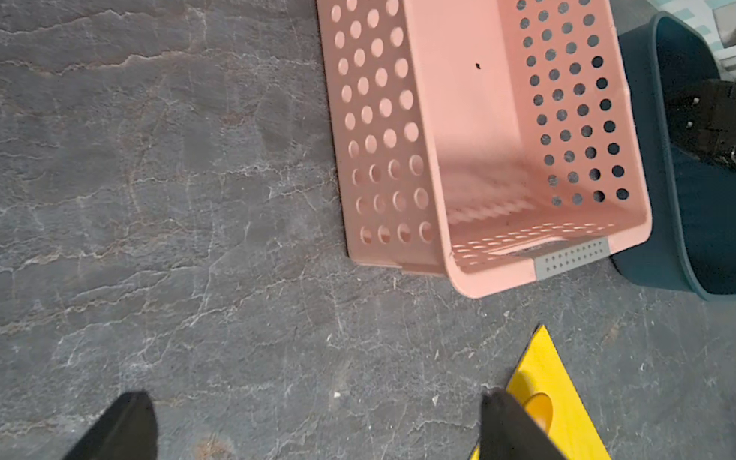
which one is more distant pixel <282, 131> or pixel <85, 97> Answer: pixel <282, 131>
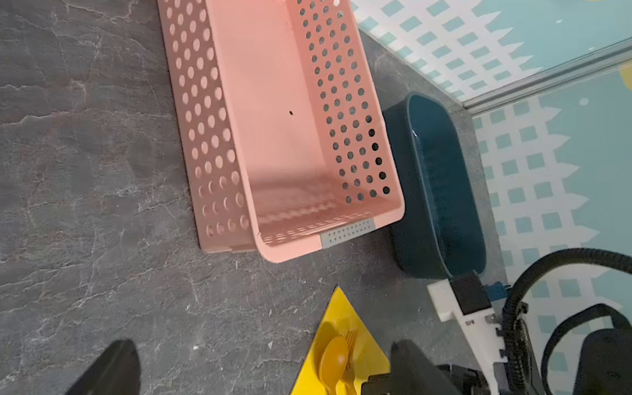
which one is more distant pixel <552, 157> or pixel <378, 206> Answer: pixel <552, 157>
